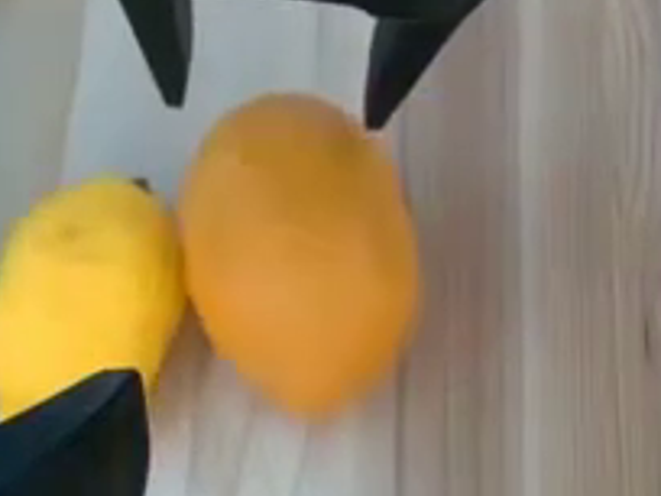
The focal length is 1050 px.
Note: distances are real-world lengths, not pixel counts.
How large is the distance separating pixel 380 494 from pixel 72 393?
7.01 inches

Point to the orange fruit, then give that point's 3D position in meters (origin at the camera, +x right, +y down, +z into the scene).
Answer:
[299, 248], at (-0.006, 0.000, 0.237)

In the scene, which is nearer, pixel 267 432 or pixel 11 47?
pixel 267 432

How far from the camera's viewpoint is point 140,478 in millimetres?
107

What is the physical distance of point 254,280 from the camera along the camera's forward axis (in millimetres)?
238

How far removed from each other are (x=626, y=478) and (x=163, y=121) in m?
0.16

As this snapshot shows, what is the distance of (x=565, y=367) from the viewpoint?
277 mm

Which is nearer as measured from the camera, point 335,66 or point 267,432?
point 267,432

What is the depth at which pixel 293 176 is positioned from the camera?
24.2 cm

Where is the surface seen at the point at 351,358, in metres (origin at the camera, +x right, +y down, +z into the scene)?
(0.005, 0.025, 0.241)

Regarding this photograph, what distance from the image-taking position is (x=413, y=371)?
280 mm

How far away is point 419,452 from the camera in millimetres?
273

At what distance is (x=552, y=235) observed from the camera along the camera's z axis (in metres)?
0.29

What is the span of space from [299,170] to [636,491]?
0.12 m

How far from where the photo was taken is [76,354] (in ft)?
0.81

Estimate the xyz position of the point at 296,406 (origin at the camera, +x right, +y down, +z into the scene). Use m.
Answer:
(-0.008, 0.037, 0.248)

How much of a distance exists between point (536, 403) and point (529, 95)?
9.1cm
